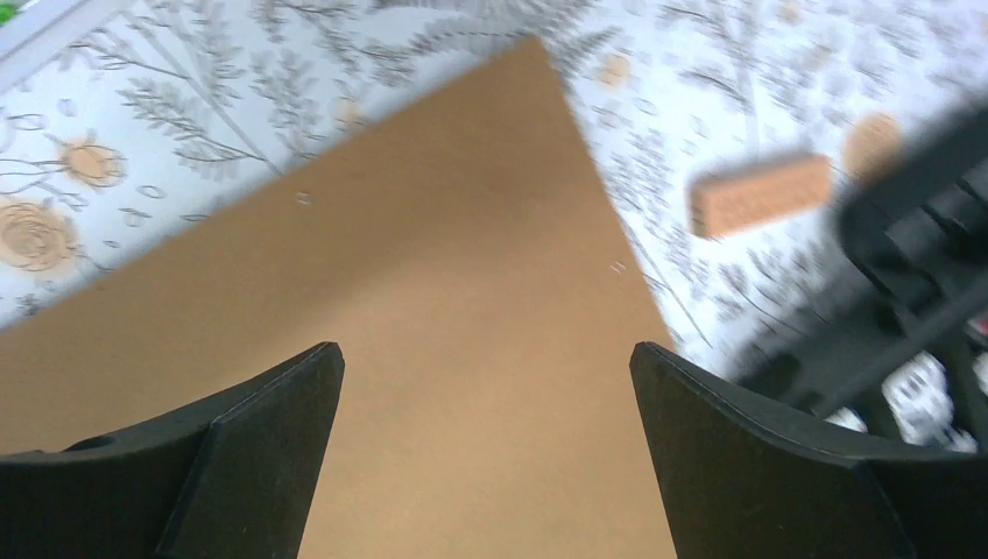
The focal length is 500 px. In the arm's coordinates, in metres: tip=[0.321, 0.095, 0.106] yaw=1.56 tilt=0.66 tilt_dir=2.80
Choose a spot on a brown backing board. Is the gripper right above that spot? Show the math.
Brown backing board: pixel (447, 262)
Spot straight below the gripper: (443, 277)
Gap right in the picture ~ 0.002 m
Gap up in the picture ~ 0.008 m
Picture right, in the arm's axes = (cos(yaw), sin(yaw)) = (cos(1.56), sin(1.56)) = (0.011, 1.000)
Picture up, in the arm's axes = (-sin(yaw), cos(yaw)) = (-1.000, 0.011)
Move = gap right * picture right + gap up * picture up = 0.002 * (0.011, 1.000) + 0.008 * (-1.000, 0.011) = (-0.008, 0.002) m
Goal = tip + move = (0.321, 0.095) + (-0.008, 0.002) = (0.313, 0.097) m
Length of the move = sqrt((-0.008)**2 + 0.002**2) = 0.008 m
Lined up (within 0.02 m)? 0.008 < 0.02, so yes
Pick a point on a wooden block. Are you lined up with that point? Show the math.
Wooden block: pixel (739, 203)
Spot straight below the gripper: (443, 277)
Gap right in the picture ~ 0.147 m
Gap up in the picture ~ 0.035 m
Picture right, in the arm's axes = (cos(yaw), sin(yaw)) = (cos(1.56), sin(1.56)) = (0.011, 1.000)
Picture up, in the arm's axes = (-sin(yaw), cos(yaw)) = (-1.000, 0.011)
Move = gap right * picture right + gap up * picture up = 0.147 * (0.011, 1.000) + 0.035 * (-1.000, 0.011) = (-0.033, 0.147) m
Goal = tip + move = (0.321, 0.095) + (-0.033, 0.147) = (0.288, 0.242) m
Length of the move = sqrt((-0.033)**2 + 0.147**2) = 0.151 m
Lined up (within 0.02 m)? 0.151 >= 0.02, so no
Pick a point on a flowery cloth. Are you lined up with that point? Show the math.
Flowery cloth: pixel (193, 96)
Spot straight below the gripper: (443, 277)
Gap right in the picture ~ -0.097 m
Gap up in the picture ~ 0.078 m
Picture right, in the arm's axes = (cos(yaw), sin(yaw)) = (cos(1.56), sin(1.56)) = (0.011, 1.000)
Picture up, in the arm's axes = (-sin(yaw), cos(yaw)) = (-1.000, 0.011)
Move = gap right * picture right + gap up * picture up = -0.097 * (0.011, 1.000) + 0.078 * (-1.000, 0.011) = (-0.079, -0.096) m
Goal = tip + move = (0.321, 0.095) + (-0.079, -0.096) = (0.242, -0.001) m
Length of the move = sqrt((-0.079)**2 + (-0.096)**2) = 0.124 m
Lined up (within 0.02 m)? 0.124 >= 0.02, so no
